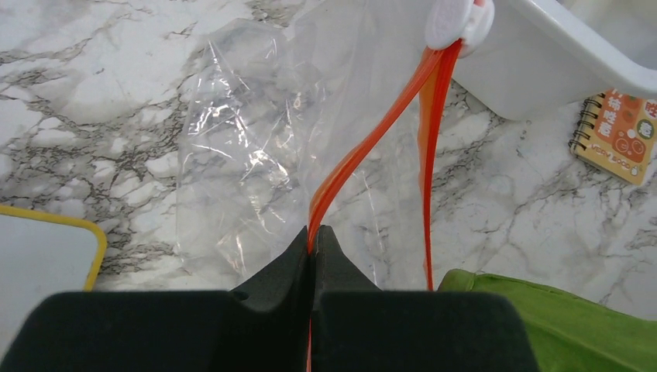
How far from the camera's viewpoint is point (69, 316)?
0.033 metres

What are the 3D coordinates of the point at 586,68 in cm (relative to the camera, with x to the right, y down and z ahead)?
(16.8, -8.0, 21.8)

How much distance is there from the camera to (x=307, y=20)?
334mm

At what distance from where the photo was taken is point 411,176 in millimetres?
326

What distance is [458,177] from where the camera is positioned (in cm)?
33.2

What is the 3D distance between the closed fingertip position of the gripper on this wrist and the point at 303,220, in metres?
0.161

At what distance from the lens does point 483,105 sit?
344mm

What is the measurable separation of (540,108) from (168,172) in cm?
33.1

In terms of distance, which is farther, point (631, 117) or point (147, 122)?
point (631, 117)

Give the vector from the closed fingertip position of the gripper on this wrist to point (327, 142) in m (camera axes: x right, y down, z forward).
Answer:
(0.003, -0.063, 0.172)

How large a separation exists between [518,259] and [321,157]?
218 millimetres

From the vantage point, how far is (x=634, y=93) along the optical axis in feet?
0.662

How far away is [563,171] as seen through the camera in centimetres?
34.5

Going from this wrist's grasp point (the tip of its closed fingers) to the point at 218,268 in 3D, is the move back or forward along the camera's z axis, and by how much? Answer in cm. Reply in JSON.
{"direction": "forward", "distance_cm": 14.7}

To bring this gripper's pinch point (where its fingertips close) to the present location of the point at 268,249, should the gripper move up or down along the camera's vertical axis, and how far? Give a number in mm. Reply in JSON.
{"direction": "down", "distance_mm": 35}

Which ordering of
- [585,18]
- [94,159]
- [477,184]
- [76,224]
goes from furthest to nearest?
[585,18] → [477,184] → [94,159] → [76,224]

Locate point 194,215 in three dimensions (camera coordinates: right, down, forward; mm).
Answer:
(-122, 23, 299)

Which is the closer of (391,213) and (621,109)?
(391,213)

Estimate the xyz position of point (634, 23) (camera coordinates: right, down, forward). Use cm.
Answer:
(33.9, -18.7, 37.4)

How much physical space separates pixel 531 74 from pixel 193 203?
0.298 m

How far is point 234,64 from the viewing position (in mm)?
320

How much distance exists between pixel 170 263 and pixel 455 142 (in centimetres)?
29.1

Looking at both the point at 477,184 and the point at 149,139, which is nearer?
the point at 149,139

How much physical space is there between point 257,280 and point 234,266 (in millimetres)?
226

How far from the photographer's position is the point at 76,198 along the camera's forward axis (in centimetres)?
28.9

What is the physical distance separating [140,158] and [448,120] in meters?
0.295

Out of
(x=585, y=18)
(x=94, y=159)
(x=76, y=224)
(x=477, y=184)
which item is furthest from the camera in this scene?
(x=585, y=18)
